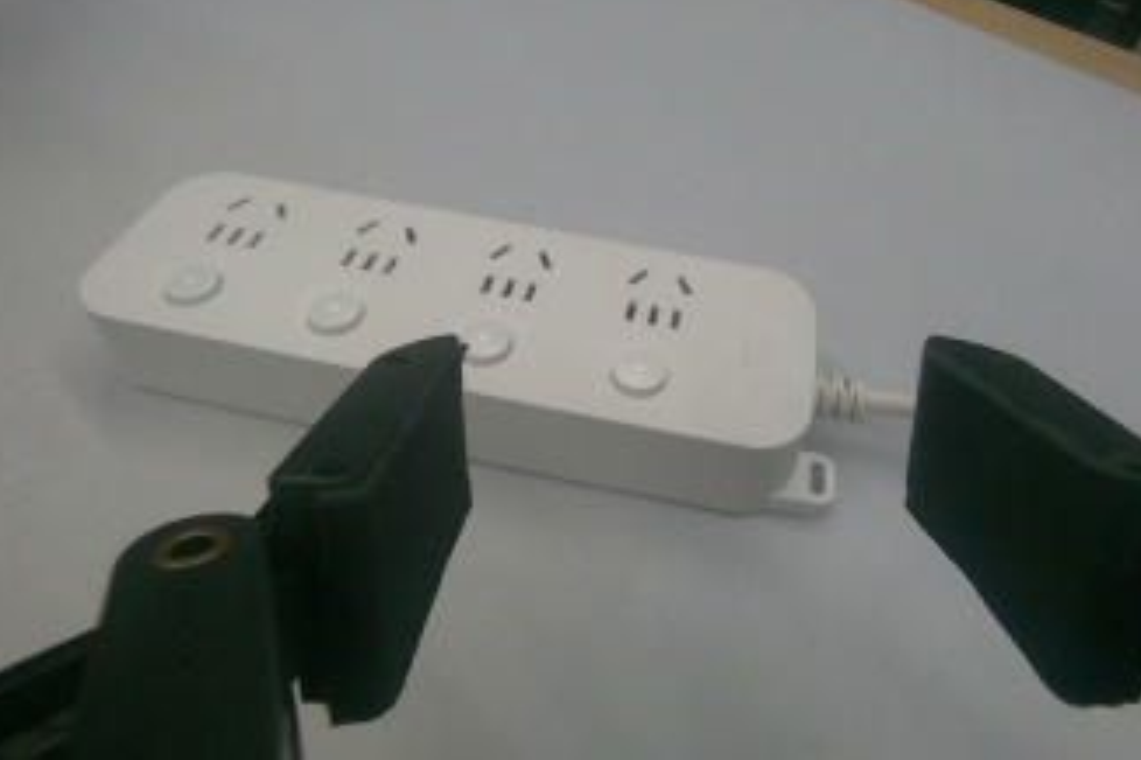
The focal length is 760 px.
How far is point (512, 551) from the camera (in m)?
0.199
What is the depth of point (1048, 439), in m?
0.077
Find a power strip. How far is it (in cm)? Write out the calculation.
Location: (638, 348)
Opposite edges: (88, 270), (815, 403)
Span in the image = sqrt((815 - 88)^2 + (403 - 270)^2) = 739 px
True span: about 20.4 cm
Distance from the camera = focal length * true span / span in the image = 760 * 20.4 / 739 = 21.0 cm
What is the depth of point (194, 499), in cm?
20.2
